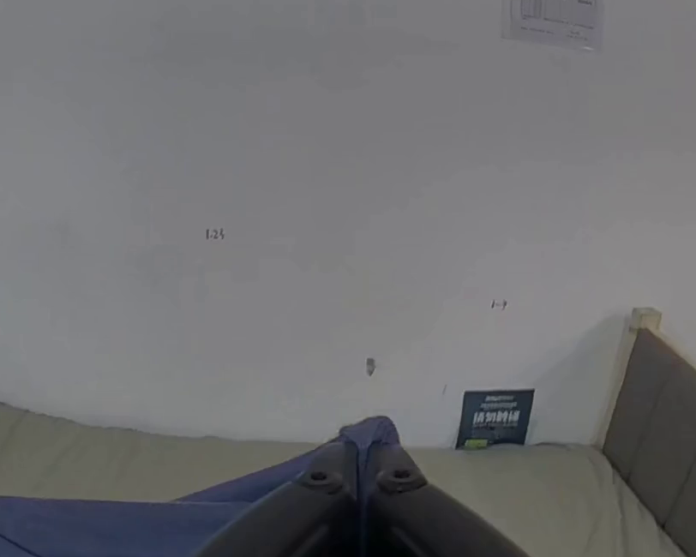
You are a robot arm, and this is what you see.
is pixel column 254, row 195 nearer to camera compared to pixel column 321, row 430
Yes.
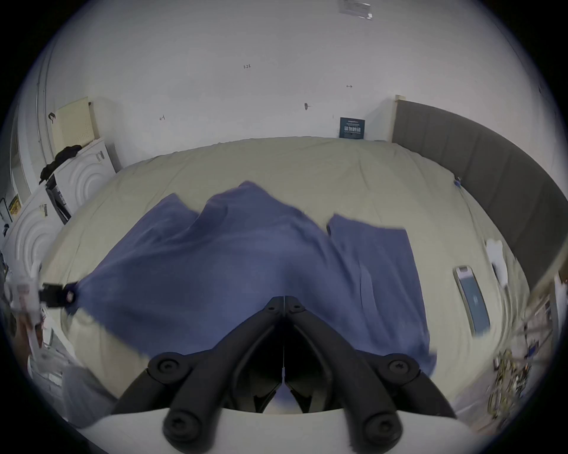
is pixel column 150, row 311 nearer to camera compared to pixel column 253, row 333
No.
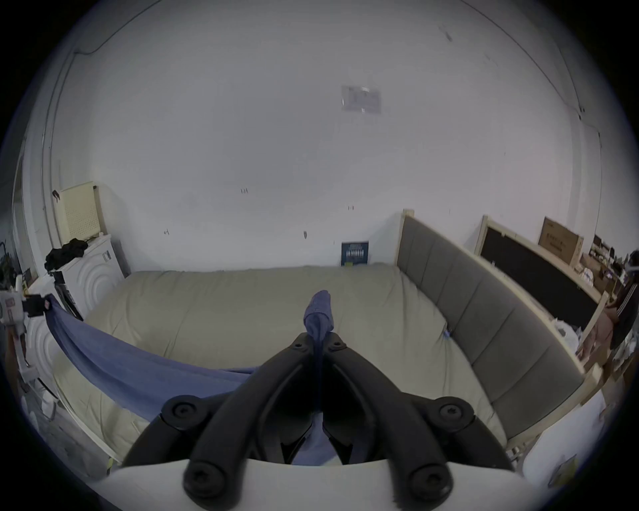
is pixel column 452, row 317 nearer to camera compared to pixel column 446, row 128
Yes.
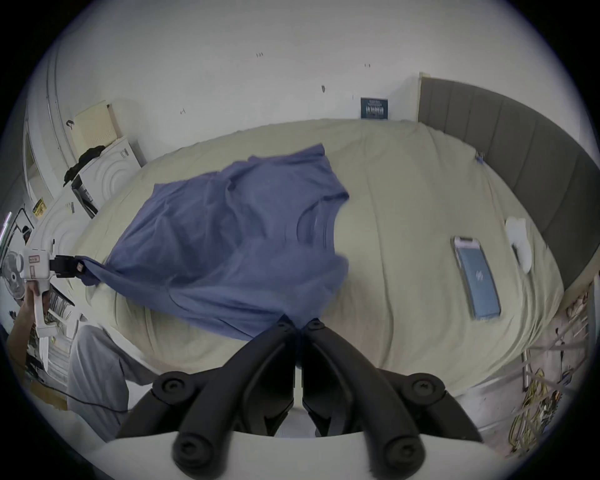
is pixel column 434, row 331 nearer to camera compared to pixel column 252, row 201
Yes.
